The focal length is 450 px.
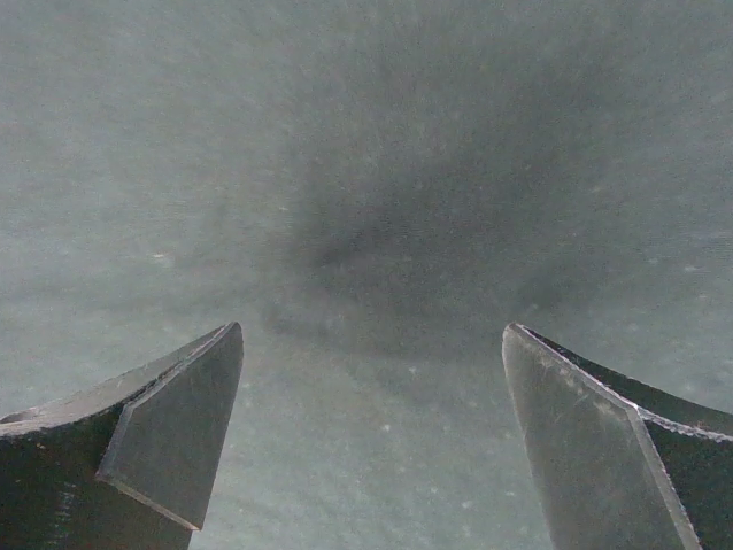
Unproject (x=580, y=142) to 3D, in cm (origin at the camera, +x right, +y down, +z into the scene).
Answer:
(6.4, -4.0, 13.4)

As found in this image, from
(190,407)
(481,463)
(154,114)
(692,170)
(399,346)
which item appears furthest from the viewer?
(481,463)

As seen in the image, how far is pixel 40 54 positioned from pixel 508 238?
0.550 feet

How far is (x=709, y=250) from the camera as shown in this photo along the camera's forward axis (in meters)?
0.141

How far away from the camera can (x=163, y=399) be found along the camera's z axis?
95 mm

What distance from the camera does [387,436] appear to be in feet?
0.668

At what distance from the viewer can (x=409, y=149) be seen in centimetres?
14.4

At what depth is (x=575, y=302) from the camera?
15.7cm

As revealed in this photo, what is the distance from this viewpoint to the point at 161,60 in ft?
0.478

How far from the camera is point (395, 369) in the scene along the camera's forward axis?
0.185m

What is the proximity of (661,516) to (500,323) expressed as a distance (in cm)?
10.2

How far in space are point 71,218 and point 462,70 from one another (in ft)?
0.516

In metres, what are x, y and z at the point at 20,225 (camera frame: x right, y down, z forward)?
(-0.142, -0.020, 0.186)

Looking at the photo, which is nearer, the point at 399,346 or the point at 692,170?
the point at 692,170

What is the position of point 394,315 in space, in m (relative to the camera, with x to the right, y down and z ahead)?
(0.011, 0.015, 0.173)

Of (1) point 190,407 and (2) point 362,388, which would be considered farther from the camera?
(2) point 362,388

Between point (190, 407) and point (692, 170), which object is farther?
point (692, 170)

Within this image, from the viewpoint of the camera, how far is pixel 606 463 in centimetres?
8.2

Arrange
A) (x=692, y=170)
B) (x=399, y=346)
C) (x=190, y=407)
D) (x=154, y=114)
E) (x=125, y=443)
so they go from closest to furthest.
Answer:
(x=125, y=443)
(x=190, y=407)
(x=692, y=170)
(x=154, y=114)
(x=399, y=346)

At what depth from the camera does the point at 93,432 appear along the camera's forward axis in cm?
7.2

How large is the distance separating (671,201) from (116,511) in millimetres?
163

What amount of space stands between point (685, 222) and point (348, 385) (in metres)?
0.137

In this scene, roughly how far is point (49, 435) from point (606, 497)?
0.304 ft
